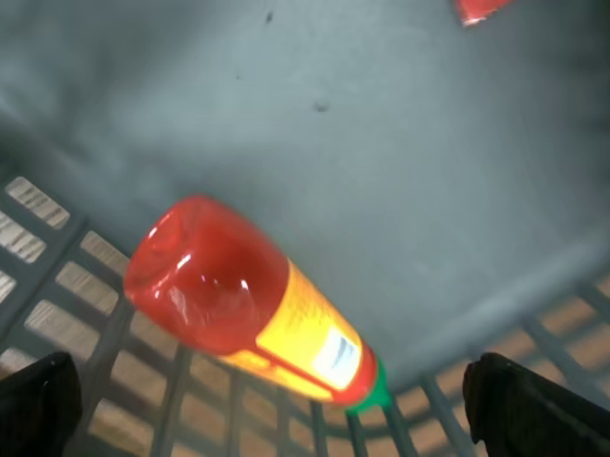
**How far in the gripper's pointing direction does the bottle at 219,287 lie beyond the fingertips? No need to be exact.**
7 centimetres

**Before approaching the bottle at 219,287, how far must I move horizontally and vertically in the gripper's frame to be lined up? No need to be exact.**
left: 2 centimetres / down: 2 centimetres

